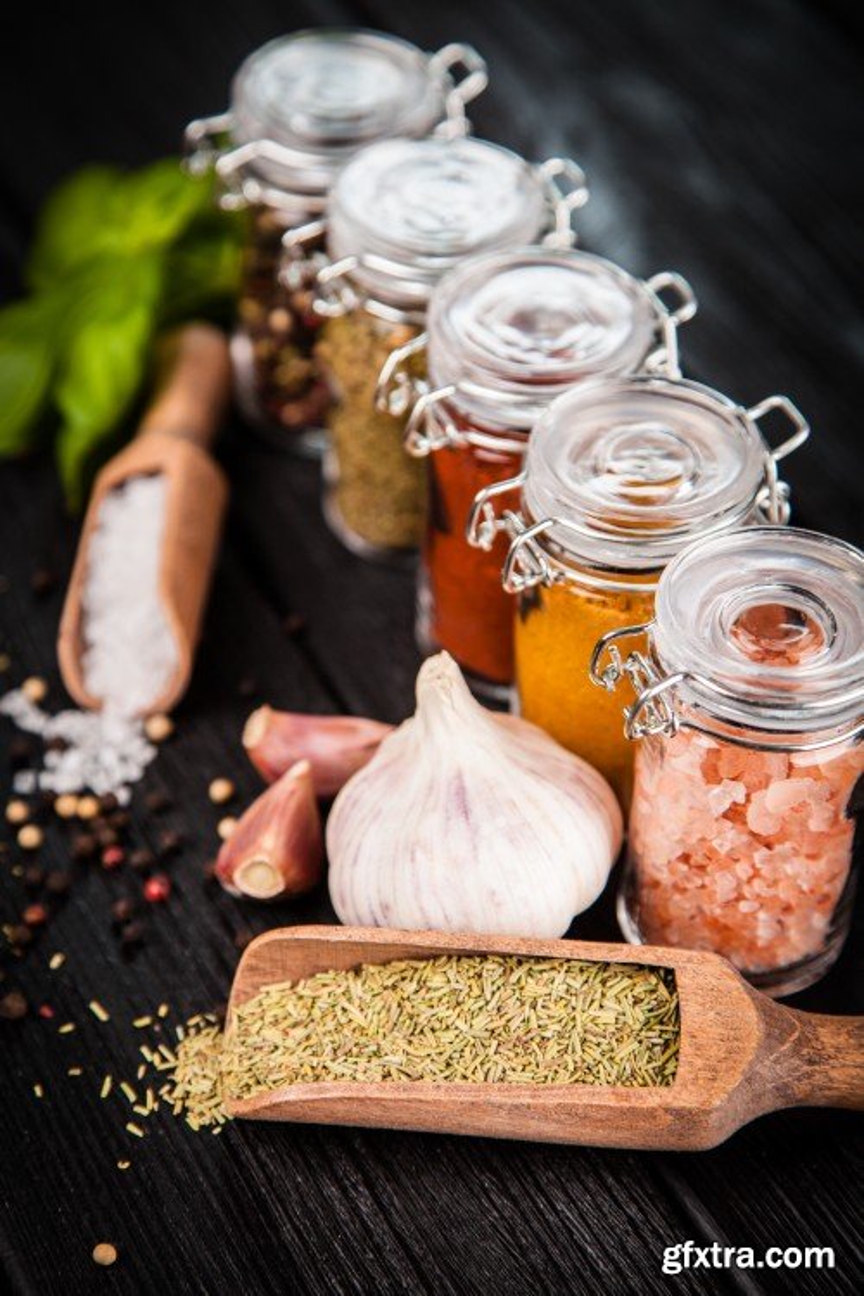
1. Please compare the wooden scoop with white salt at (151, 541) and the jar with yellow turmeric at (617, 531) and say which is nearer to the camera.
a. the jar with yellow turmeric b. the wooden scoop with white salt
a. the jar with yellow turmeric
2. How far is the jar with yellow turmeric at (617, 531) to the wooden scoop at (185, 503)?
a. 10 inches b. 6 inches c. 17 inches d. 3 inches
b. 6 inches
